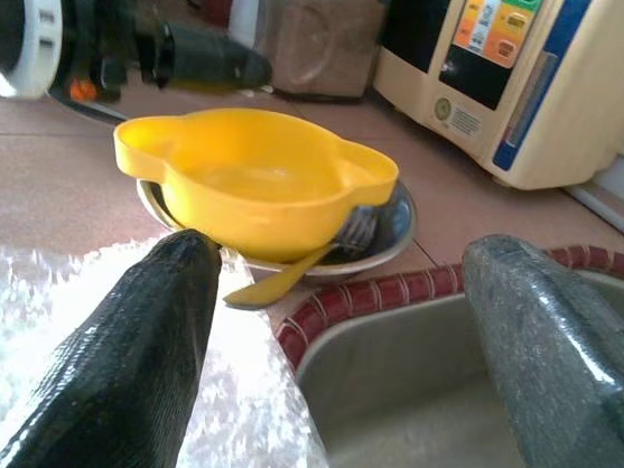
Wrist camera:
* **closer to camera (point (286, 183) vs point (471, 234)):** Point (286, 183).
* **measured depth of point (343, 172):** 26.5 centimeters.
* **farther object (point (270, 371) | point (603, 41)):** Point (603, 41).
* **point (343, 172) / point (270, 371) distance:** 14.2 centimeters.
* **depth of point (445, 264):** 28.8 centimeters.
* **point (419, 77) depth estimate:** 41.4 centimeters.
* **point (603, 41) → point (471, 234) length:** 15.3 centimeters.
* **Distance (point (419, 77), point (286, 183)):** 21.4 centimeters.
